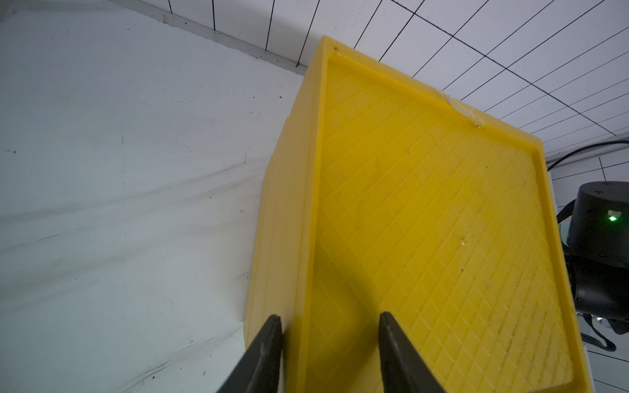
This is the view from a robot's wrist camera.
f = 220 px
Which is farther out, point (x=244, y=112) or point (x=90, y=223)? point (x=244, y=112)
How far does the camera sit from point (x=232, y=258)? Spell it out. twenty-seven centimetres
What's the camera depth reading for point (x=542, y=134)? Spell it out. fifty-seven centimetres
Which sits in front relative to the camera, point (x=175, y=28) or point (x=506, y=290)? point (x=506, y=290)
